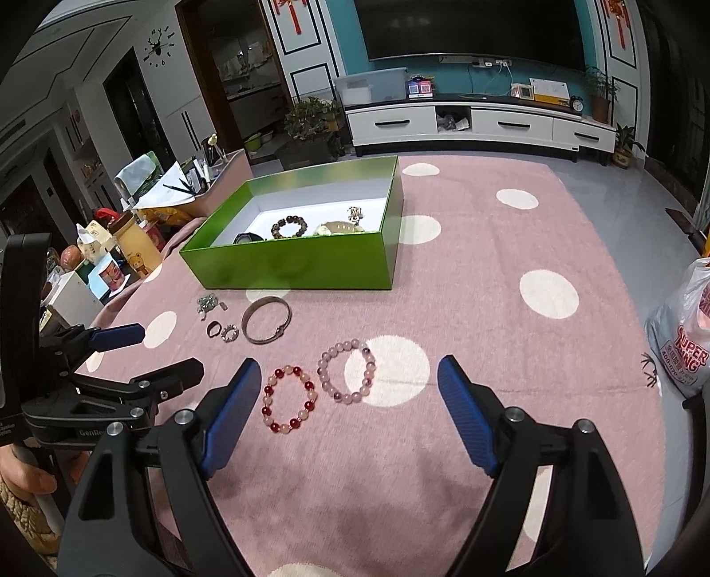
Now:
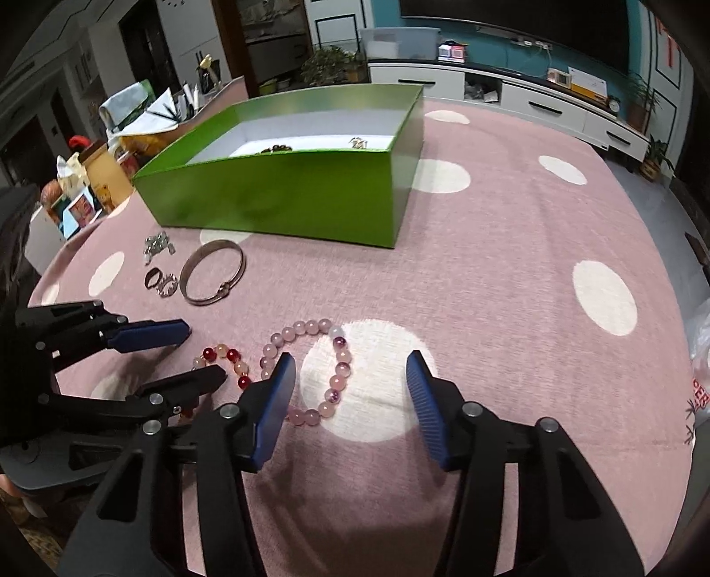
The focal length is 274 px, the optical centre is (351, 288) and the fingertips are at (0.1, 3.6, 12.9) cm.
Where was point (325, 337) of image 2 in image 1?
[356, 350]
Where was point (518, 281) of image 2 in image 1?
[477, 296]
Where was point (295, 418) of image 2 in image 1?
[345, 399]
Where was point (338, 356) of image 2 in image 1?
[367, 359]
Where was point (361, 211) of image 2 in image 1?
[367, 268]
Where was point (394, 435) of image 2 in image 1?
[408, 398]
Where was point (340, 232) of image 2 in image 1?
[353, 283]
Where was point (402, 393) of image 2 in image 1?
[410, 375]
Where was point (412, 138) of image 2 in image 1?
[395, 201]
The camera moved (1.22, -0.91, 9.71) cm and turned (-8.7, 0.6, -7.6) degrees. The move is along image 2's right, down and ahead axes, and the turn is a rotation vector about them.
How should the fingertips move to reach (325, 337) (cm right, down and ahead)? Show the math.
In image 1: (356, 350)
Lens distortion: too large to triangulate
Depth ≈ 15.7 cm
Right of the camera = (x - centre x) · depth / focal length = (325 - 351) · 15.7 / 274 = -1.5 cm
Down from the camera = (y - centre y) · depth / focal length = (337 - 288) · 15.7 / 274 = 2.8 cm
Offset = (right, down, depth) - fingertips = (-1.5, 2.8, 15.7) - (0.1, 3.6, 12.9) = (-1.6, -0.8, 2.8) cm
Would the fingertips close on that exact spot? no
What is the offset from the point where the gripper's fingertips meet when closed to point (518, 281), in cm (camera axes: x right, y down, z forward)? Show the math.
In image 1: (477, 296)
Lens distortion: too large to triangulate
Depth ≈ 16.1 cm
Right of the camera ≈ 11.3 cm
Down from the camera ≈ -0.5 cm
Offset = (right, down, depth) - fingertips = (11.3, -0.5, 16.1) - (0.1, 3.6, 12.9) = (11.2, -4.1, 3.2) cm
Would the fingertips close on that exact spot? no
